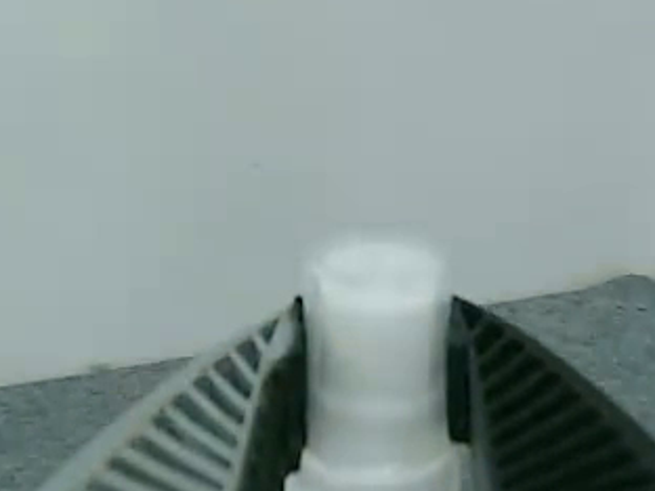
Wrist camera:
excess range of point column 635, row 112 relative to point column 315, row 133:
14.5 cm
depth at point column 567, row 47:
74.8 cm
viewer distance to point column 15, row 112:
56.8 cm
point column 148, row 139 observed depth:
62.2 cm
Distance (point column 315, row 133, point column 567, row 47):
23.0 cm
